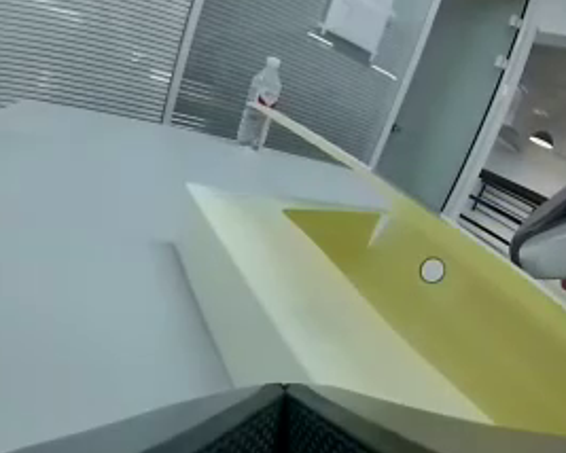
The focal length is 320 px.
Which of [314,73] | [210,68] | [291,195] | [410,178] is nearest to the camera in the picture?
[291,195]

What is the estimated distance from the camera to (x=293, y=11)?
1153 mm

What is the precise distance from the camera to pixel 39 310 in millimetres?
149

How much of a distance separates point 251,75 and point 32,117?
91.2 centimetres

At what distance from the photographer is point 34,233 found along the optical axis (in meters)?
0.206

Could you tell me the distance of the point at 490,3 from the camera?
159.6 centimetres

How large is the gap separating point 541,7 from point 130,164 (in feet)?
9.340

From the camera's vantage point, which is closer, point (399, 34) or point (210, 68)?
point (210, 68)

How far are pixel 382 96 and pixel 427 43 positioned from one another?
484 millimetres

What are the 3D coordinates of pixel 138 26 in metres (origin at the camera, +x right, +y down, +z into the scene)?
(-0.505, -0.704, 0.963)

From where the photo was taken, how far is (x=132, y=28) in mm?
957

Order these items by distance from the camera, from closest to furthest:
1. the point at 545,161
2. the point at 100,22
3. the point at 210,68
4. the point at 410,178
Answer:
the point at 100,22, the point at 210,68, the point at 410,178, the point at 545,161

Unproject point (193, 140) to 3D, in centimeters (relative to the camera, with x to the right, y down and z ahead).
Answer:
(-19.6, -19.0, 68.1)

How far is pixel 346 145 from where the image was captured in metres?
1.571

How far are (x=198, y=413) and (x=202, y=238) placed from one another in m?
0.137

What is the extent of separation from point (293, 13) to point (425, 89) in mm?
972

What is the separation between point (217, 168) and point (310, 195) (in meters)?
0.171

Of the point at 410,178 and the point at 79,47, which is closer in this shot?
the point at 79,47

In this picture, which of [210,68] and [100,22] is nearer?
[100,22]

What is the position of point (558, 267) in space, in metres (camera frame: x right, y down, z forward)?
(0.150, 0.022, 0.141)

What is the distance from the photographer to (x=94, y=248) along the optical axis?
0.721 ft

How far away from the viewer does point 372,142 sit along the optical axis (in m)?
1.622

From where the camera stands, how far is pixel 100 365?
13.7 centimetres
